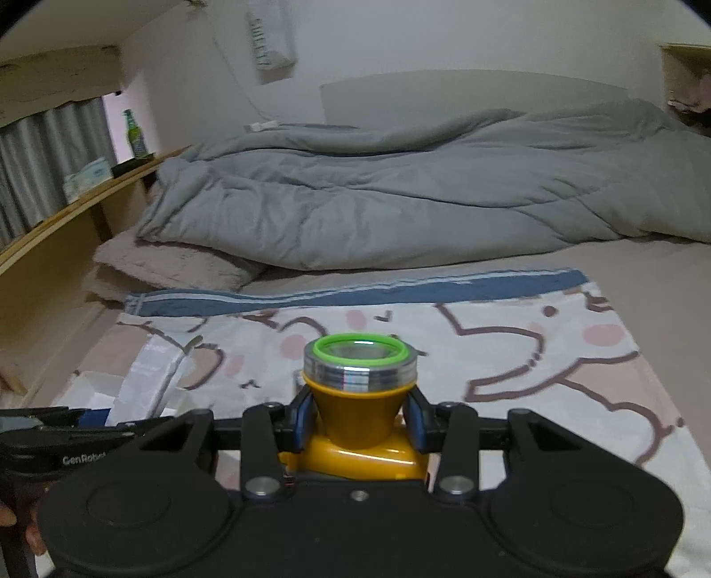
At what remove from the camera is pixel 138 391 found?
0.692ft

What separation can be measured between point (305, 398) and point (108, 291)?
2.877ft

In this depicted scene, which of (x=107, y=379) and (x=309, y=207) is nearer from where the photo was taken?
(x=107, y=379)

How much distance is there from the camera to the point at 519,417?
8.4 centimetres

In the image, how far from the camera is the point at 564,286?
1.633 ft

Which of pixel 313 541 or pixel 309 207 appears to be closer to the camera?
pixel 313 541

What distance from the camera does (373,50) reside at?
2.810ft

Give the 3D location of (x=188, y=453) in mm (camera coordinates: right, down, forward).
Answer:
(-40, 33, 63)

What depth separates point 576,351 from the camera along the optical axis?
1.275 feet

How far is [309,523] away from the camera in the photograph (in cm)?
4.7

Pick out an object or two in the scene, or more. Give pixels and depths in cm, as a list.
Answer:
- yellow headlamp [360,400]: 10.0 cm

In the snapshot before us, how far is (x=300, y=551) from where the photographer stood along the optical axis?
0.04m

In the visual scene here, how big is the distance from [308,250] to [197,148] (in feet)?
1.82

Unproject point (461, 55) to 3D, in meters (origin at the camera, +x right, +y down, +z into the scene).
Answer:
(0.330, -0.846, 0.826)

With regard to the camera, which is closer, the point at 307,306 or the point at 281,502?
the point at 281,502

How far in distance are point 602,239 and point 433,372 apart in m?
0.56

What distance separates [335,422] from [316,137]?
89.8 centimetres

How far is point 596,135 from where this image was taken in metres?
0.69
